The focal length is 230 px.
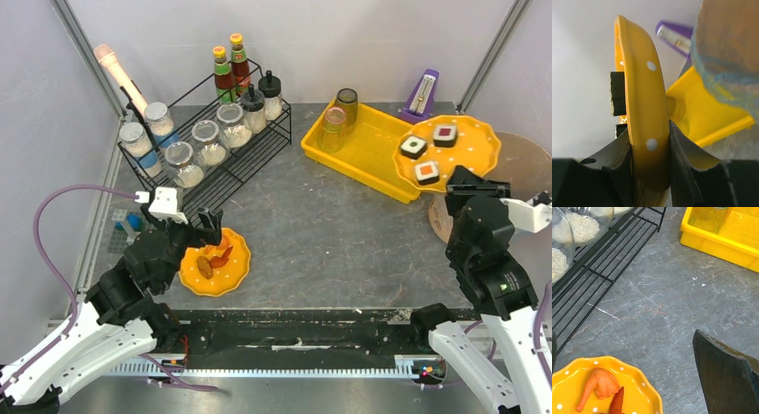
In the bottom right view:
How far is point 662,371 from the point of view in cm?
40.4

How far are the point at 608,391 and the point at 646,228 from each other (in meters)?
0.403

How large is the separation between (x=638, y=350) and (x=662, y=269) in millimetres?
202

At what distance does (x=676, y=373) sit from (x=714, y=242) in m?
0.309

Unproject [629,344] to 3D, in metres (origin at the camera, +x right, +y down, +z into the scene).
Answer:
(-0.047, 0.060, 0.415)

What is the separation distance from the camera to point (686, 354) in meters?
0.433

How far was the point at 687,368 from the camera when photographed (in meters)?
0.420

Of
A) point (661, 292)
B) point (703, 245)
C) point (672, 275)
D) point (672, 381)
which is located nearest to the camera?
point (672, 381)

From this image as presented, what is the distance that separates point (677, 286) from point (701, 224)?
0.187 metres

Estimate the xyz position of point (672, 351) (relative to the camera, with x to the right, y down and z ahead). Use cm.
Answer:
(2.8, 7.5, 42.8)

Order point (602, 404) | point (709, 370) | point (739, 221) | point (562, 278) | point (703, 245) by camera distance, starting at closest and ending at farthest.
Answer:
point (709, 370) → point (562, 278) → point (602, 404) → point (703, 245) → point (739, 221)

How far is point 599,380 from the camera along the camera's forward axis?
0.341 meters

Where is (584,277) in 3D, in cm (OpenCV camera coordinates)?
(-14.4, -6.7, 46.0)

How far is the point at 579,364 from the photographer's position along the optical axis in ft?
1.165

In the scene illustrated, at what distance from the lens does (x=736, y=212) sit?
69.9 centimetres

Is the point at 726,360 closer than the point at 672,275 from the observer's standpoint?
Yes

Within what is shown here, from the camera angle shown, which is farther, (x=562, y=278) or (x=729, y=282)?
(x=729, y=282)

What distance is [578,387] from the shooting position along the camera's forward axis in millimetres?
347

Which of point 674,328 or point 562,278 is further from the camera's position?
point 674,328

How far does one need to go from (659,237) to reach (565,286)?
266 mm

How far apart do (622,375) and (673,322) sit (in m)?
0.150

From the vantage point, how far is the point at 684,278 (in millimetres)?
525

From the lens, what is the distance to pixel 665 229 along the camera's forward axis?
23.35 inches
